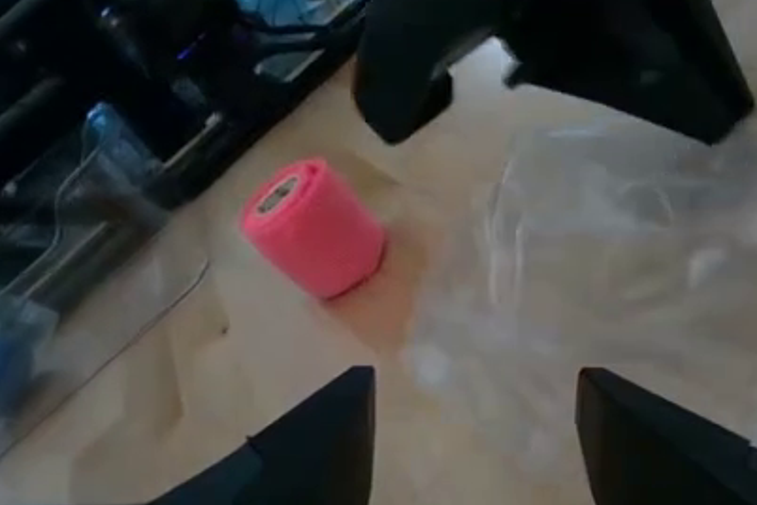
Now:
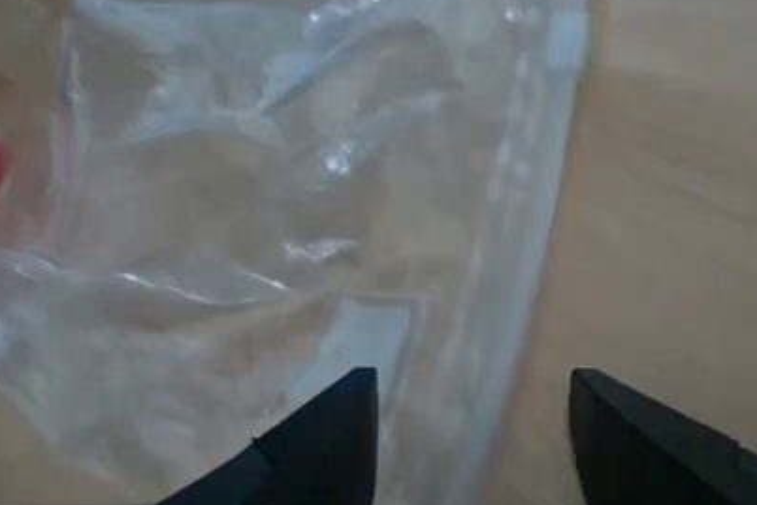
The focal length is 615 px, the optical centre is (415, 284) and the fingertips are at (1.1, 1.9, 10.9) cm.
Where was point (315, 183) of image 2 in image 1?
[745, 287]
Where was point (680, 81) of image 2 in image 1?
out of view
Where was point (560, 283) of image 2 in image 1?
out of view
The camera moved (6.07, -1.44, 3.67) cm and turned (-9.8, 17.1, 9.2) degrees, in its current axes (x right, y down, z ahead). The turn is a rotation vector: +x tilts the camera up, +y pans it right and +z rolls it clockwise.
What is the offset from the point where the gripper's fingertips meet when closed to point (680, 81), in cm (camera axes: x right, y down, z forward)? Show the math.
Same point in image 1: out of view, so can't triangulate
Depth ≈ 14.1 cm
Right of the camera = (x − centre x) × depth ÷ focal length = (680 − 415) × 14.1 ÷ 615 = 6.1 cm
Down from the camera = (y − centre y) × depth ÷ focal length = (81 − 284) × 14.1 ÷ 615 = -4.7 cm
Offset = (right, down, depth) − fingertips = (6.1, -4.7, 14.1) − (1.1, 1.9, 10.9) = (5.0, -6.6, 3.2) cm
Would the fingertips close on that exact spot? no
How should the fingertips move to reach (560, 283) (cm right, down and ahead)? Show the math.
Same point in image 1: out of view, so can't triangulate
Depth ≈ 13.3 cm
Right of the camera = (x − centre x) × depth ÷ focal length = (560 − 415) × 13.3 ÷ 615 = 3.1 cm
Down from the camera = (y − centre y) × depth ÷ focal length = (283 − 284) × 13.3 ÷ 615 = 0.0 cm
Offset = (right, down, depth) − fingertips = (3.1, 0.0, 13.3) − (1.1, 1.9, 10.9) = (2.0, -1.9, 2.4) cm
Would the fingertips close on that exact spot? no
